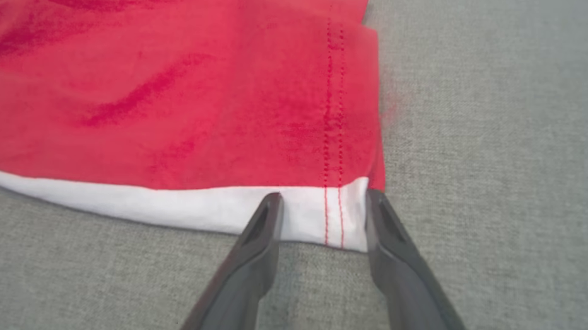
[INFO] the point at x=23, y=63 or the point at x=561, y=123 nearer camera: point at x=561, y=123
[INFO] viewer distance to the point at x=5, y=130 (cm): 15.8
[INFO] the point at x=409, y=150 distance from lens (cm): 11.2
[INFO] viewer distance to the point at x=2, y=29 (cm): 19.8
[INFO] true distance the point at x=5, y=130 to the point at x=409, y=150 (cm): 18.8
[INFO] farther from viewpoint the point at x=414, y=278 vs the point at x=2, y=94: point at x=2, y=94
